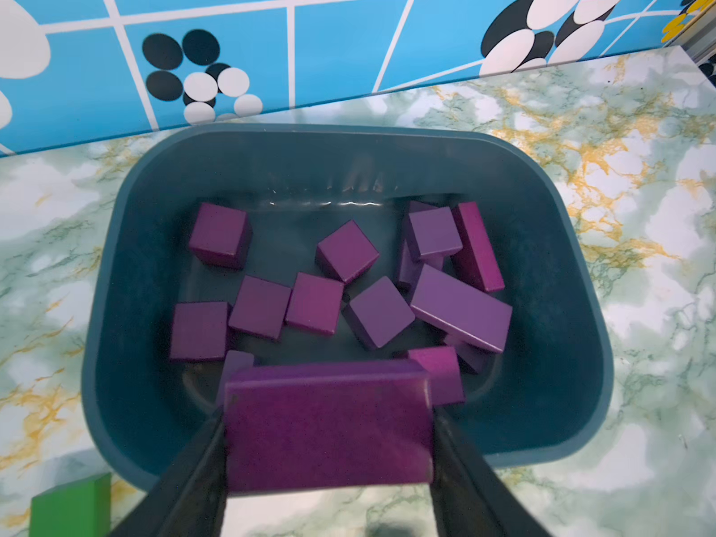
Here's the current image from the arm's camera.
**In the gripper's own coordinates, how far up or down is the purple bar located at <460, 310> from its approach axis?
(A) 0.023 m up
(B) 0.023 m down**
B

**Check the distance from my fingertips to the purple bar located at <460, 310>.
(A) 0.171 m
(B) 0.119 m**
B

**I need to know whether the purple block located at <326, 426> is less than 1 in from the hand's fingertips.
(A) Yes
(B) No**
A

